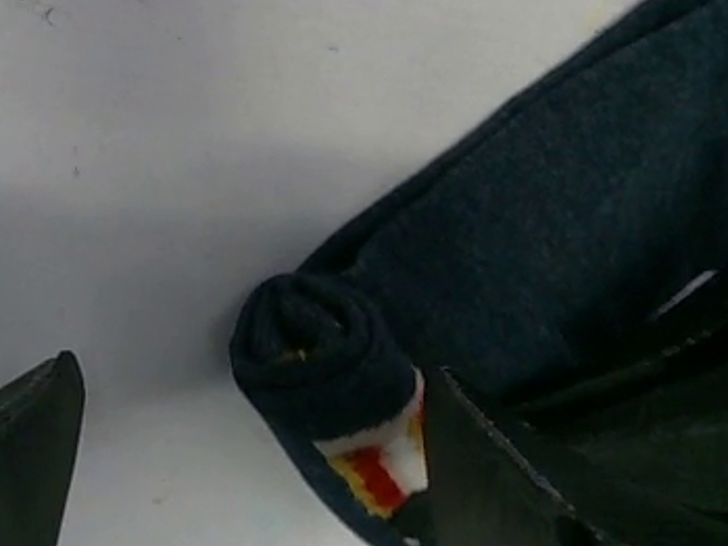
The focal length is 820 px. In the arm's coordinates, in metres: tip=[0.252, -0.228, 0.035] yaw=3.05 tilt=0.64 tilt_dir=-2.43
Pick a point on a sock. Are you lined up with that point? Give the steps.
Sock: at (616, 180)
Where the gripper would land if it went straight down: (198, 322)
Error right in the image ≈ 0.105 m
Error up in the image ≈ 0.020 m
Image right, in the arm's axes = (cos(yaw), sin(yaw)) = (cos(3.05), sin(3.05)) = (-0.996, 0.091)
Image up, in the arm's axes = (-sin(yaw), cos(yaw)) = (-0.091, -0.996)
Move = error right × image right + error up × image up = 0.105 × (-0.996, 0.091) + 0.020 × (-0.091, -0.996) = (-0.106, -0.010) m
New position = tip + move = (0.252, -0.228) + (-0.106, -0.010) = (0.146, -0.238) m
Distance to move = √((-0.106)² + (-0.010)²) = 0.106 m
Lined up (within 0.02 m)? 0.106 ≥ 0.02, so no
